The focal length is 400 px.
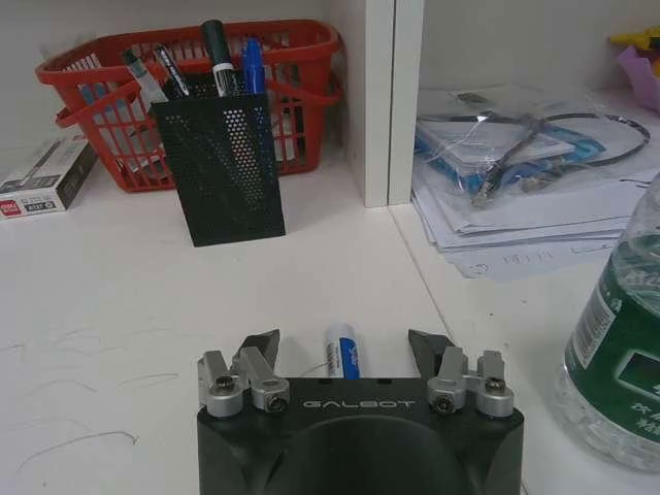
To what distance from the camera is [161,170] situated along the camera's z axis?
1.229ft

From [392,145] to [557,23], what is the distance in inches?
14.40

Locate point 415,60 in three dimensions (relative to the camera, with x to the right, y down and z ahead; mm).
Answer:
(61, -129, 273)

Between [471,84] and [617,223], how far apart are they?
314 millimetres

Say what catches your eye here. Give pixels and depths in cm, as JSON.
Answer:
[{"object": "blue pen", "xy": [341, 352], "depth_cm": 20.2}, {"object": "green label", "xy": [617, 362], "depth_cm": 14.5}]

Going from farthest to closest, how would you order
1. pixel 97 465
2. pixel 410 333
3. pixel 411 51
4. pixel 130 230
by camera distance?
1. pixel 130 230
2. pixel 411 51
3. pixel 410 333
4. pixel 97 465

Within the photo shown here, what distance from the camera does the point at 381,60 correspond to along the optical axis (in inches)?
10.65

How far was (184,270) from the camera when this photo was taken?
28.9cm

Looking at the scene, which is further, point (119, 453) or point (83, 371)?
point (83, 371)

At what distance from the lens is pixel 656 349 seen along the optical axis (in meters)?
0.131

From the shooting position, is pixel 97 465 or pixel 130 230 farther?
pixel 130 230

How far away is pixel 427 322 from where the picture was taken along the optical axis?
0.778ft

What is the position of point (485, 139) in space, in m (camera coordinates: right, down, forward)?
(0.129, -0.089, 0.323)

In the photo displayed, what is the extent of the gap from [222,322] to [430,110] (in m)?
0.335

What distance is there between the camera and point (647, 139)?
371 millimetres

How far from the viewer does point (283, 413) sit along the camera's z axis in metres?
0.122

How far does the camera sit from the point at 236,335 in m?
0.238

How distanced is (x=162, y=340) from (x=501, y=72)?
52.4 cm
